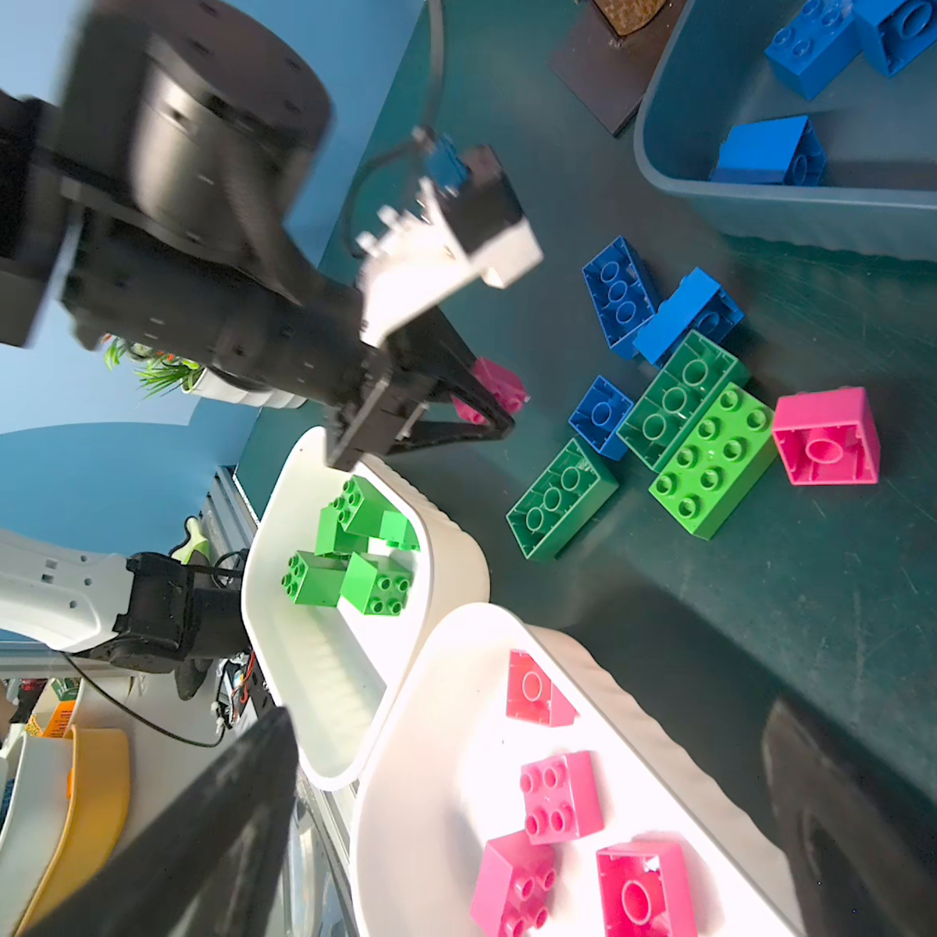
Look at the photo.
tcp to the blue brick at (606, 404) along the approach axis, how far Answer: 205 mm along the approach axis.
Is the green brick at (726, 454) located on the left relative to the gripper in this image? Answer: nope
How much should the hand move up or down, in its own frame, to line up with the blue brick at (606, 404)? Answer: For the arm to point straight at the blue brick at (606, 404), its up/down shift in gripper coordinates is 31 mm down.
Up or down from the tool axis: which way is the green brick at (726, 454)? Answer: To aim directly at the green brick at (726, 454), the end effector must shift, in its own frame, down.
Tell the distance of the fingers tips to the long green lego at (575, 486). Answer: 208 mm from the fingertips.
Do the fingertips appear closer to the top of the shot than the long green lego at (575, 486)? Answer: Nope.
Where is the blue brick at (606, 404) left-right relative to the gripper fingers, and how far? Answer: Probably 51 mm to the right.
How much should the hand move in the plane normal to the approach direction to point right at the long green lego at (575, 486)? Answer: It's 35 mm to the right and 73 mm down.
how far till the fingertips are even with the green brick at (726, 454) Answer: 147 mm or so.
